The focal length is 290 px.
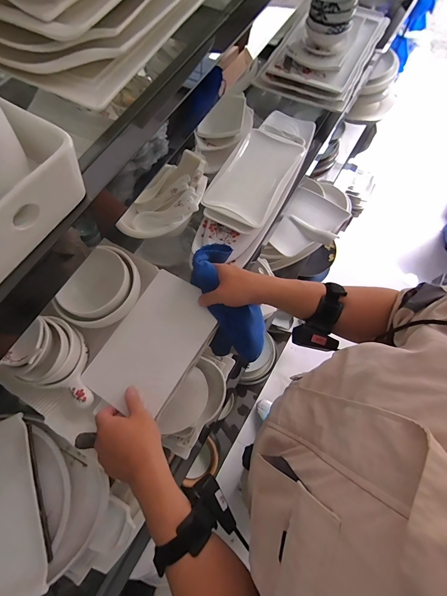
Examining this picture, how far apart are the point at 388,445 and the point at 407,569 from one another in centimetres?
7.9

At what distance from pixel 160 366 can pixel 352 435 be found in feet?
1.065

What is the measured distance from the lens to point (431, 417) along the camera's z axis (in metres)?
0.210

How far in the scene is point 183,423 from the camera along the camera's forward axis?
747 mm

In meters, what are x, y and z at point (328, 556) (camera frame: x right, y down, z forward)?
(0.075, 0.184, 0.207)

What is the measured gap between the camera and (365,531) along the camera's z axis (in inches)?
7.66

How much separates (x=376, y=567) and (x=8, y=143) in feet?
1.229

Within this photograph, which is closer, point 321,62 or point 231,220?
point 231,220

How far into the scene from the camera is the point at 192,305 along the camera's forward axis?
0.517 meters

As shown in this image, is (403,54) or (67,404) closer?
(67,404)

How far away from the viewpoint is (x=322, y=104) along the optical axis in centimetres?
75.1

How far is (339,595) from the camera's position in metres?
0.191

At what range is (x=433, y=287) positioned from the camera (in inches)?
15.94

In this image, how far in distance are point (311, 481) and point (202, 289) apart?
33.4cm

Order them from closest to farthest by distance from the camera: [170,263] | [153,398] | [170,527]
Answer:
[170,527]
[153,398]
[170,263]

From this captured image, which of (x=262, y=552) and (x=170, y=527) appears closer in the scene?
(x=262, y=552)

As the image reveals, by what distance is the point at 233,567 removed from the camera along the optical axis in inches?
14.14

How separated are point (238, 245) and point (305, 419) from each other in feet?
1.255

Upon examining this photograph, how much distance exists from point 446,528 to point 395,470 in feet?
0.173

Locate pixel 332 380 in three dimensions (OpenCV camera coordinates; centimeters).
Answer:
(12.9, 9.7, 34.2)

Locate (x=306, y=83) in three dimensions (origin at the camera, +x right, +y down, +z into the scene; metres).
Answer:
(0.214, -0.550, 0.747)

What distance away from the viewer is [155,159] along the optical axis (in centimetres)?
178.1

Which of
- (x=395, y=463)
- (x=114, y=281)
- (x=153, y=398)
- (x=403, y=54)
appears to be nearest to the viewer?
(x=395, y=463)
